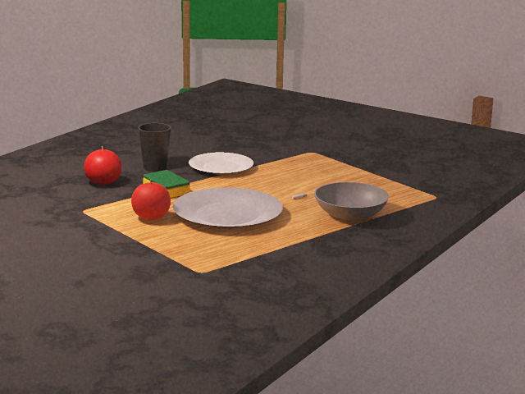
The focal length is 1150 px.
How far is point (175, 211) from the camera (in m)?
2.300
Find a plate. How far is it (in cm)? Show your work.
Location: (221, 162)
Edge pixels: (189, 163), (253, 163)
Size in the image = 253 - 189 = 64 px
True size: about 14.5 cm
Depth = focal length * true size / size in the image = 1150 * 14.5 / 64 = 260.5 cm
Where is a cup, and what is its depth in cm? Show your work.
Location: (154, 145)
Edge pixels: (154, 123), (154, 171)
Size in the image = 171 - 123 = 48 px
True size: about 11.2 cm
Depth = focal length * true size / size in the image = 1150 * 11.2 / 48 = 268.3 cm
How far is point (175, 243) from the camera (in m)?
2.196
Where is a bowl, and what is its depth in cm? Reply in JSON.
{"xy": [351, 197], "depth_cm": 240.7}
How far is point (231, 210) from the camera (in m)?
2.355
